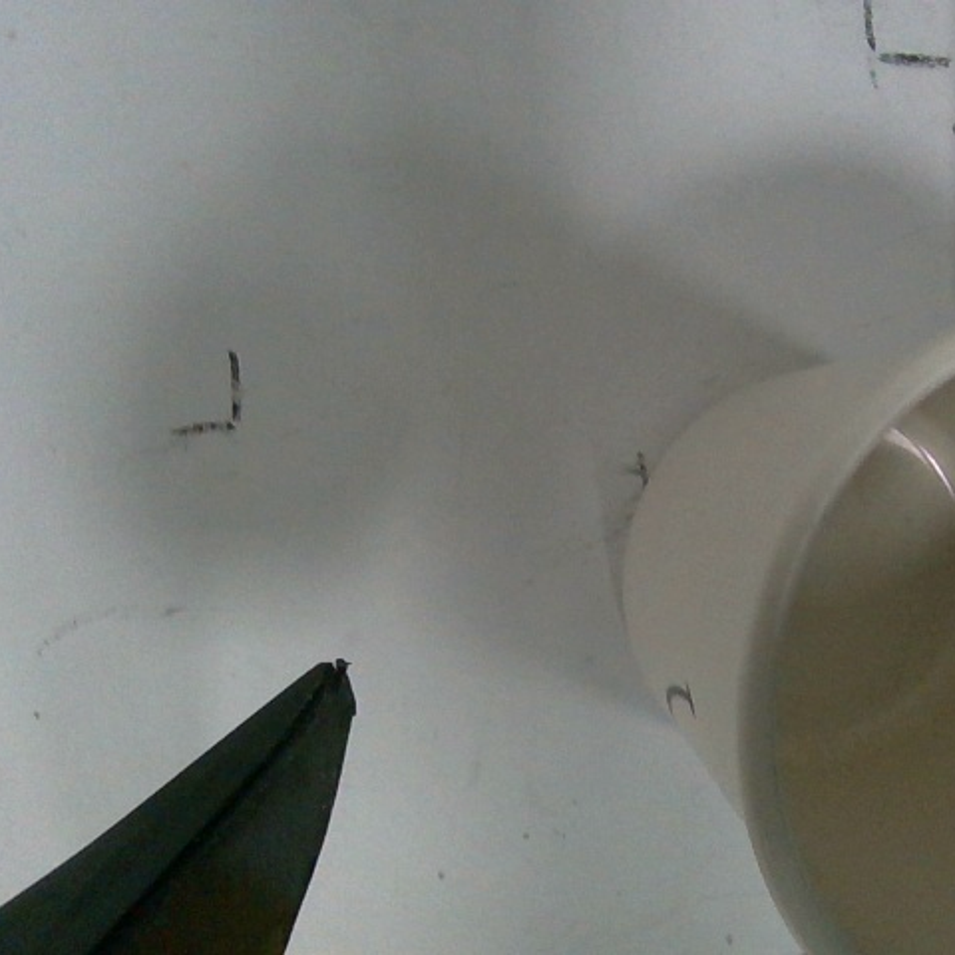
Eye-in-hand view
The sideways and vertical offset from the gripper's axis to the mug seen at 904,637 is 6 cm to the right and 5 cm down.
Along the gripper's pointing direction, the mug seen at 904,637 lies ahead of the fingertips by 6 cm.
